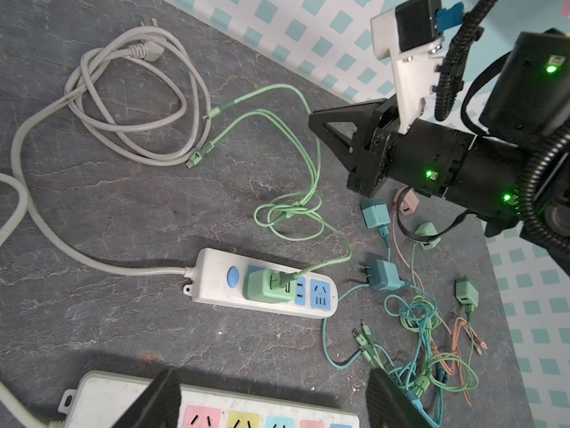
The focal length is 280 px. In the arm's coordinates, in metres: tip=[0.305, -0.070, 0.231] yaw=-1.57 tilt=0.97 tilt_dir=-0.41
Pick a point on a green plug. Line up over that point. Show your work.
Green plug: at (266, 285)
Going straight down, the gripper lands at: (148, 364)
Offset right in the image ≈ 0.086 m
Offset up in the image ≈ 0.065 m
Image right, in the arm's axes = (cos(yaw), sin(yaw)) = (cos(-1.57), sin(-1.57)) = (0.001, -1.000)
Image up, in the arm's axes = (-sin(yaw), cos(yaw)) = (1.000, 0.001)
Move = offset right × image right + offset up × image up = 0.086 × (0.001, -1.000) + 0.065 × (1.000, 0.001) = (0.065, -0.086) m
New position = tip + move = (0.305, -0.070) + (0.065, -0.086) = (0.370, -0.156) m
Distance to move = √(0.065² + (-0.086)²) = 0.108 m
Already lined up (within 0.02 m)? 0.108 ≥ 0.02, so no
